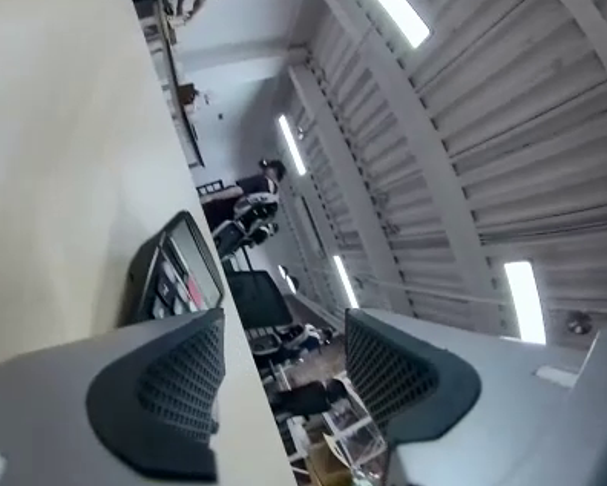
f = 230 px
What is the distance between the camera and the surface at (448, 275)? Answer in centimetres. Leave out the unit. 287.0
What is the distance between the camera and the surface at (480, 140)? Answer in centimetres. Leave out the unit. 171.8
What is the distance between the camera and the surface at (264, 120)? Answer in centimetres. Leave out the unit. 424.6
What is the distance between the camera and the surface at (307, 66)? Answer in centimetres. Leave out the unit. 351.6
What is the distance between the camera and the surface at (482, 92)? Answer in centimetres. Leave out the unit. 147.3
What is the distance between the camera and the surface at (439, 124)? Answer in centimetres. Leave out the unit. 202.8
